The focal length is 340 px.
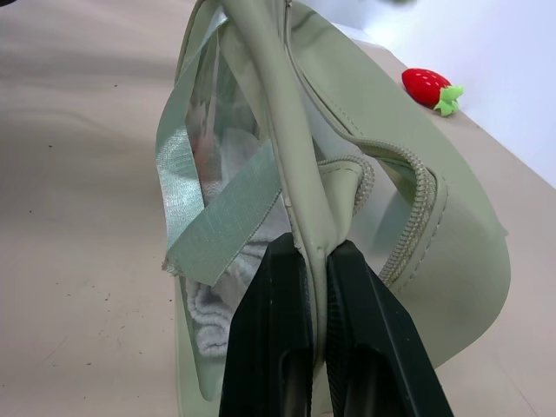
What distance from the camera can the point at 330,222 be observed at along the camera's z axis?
0.08m

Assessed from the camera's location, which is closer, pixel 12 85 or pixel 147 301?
pixel 147 301

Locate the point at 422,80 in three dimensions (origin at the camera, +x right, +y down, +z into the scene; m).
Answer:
(0.276, -0.237, 0.623)

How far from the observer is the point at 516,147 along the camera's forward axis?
596mm

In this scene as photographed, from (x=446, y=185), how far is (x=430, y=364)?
0.163 ft

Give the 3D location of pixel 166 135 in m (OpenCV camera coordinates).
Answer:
(-0.060, -0.042, 0.195)

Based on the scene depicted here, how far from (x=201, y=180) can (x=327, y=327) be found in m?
0.14

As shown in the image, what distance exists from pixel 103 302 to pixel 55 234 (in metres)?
0.06

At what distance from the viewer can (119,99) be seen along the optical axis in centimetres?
34.6

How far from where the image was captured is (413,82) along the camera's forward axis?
633 mm

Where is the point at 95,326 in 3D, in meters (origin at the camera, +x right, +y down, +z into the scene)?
(-0.097, 0.064, 0.188)

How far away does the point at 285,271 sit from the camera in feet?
0.23

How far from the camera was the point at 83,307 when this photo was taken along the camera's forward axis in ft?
0.63

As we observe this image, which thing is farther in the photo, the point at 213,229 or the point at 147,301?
the point at 147,301

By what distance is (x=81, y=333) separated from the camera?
18.3 cm

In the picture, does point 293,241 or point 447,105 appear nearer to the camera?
point 293,241

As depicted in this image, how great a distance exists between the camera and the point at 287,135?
9.1 centimetres

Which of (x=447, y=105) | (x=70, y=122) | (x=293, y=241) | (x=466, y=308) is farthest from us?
(x=447, y=105)

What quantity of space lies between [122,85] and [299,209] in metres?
0.36

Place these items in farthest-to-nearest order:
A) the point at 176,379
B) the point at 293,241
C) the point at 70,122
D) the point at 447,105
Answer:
the point at 447,105, the point at 70,122, the point at 176,379, the point at 293,241

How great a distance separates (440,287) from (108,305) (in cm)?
17.8

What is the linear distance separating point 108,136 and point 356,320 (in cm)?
29.9

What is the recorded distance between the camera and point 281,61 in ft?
0.34
